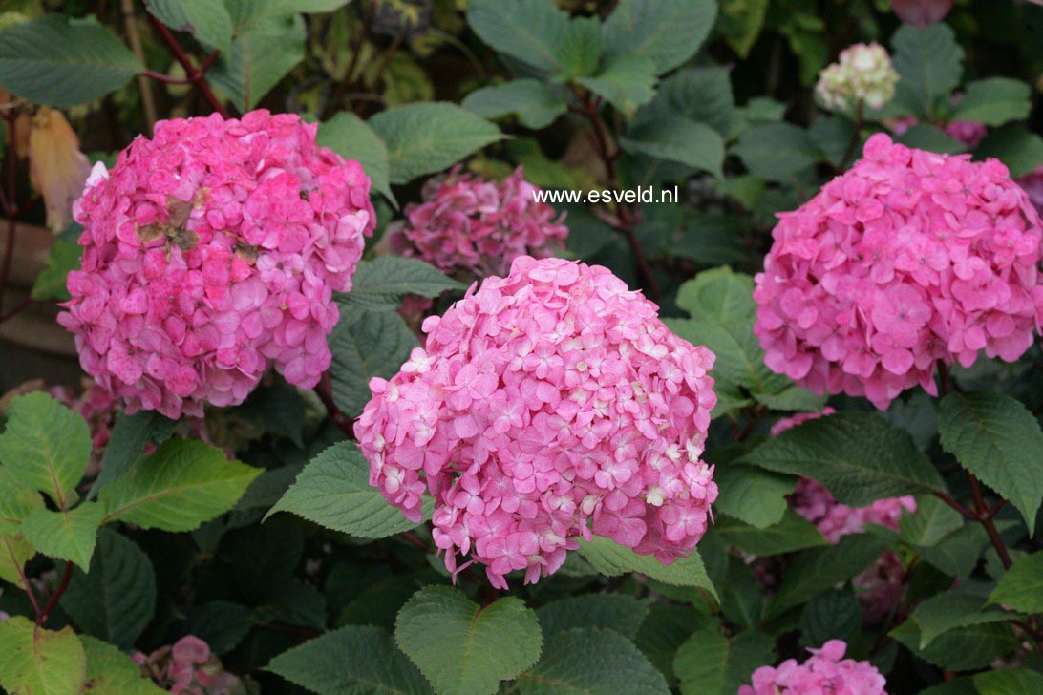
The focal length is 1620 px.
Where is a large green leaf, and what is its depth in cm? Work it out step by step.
Location: (850, 458)
Endpoints: (755, 448), (936, 471)
Apparent size = √((936 − 755)² + (471 − 448)²) = 182 px
True size ≈ 9.5 cm
Distance = focal length × true size ÷ apparent size = 1620 × 9.5 ÷ 182 = 84.6 cm
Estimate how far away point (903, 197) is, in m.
0.81
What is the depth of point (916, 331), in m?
0.78
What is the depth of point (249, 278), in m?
0.77
